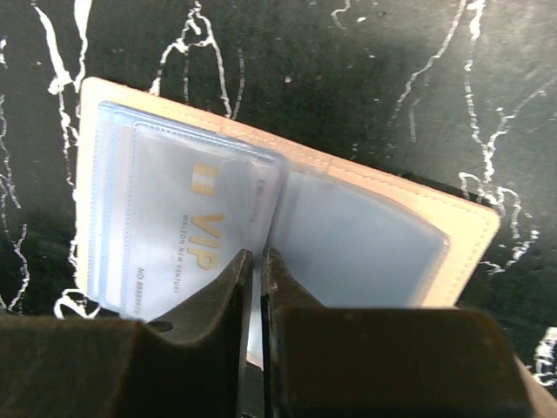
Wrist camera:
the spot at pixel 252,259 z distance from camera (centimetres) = 14
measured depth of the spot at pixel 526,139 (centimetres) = 12
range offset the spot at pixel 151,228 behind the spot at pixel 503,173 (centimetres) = 4
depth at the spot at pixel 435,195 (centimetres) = 13
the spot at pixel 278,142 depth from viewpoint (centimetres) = 14
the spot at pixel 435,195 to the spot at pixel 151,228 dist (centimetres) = 11
